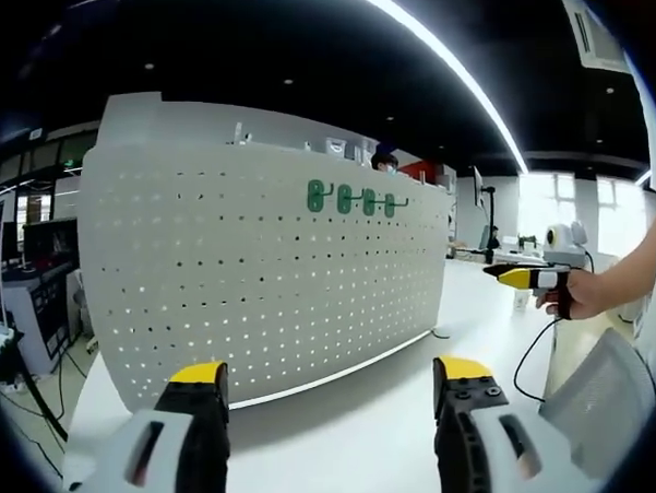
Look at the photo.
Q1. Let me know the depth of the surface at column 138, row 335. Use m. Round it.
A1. approx. 0.20 m

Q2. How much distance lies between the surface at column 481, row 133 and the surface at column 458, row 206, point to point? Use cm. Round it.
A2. approx. 200 cm

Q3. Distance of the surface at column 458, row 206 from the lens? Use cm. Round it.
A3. approx. 475 cm

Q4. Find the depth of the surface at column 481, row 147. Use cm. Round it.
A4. approx. 355 cm

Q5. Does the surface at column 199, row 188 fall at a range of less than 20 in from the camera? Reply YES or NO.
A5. YES

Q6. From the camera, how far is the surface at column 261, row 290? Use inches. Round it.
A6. approx. 11 in

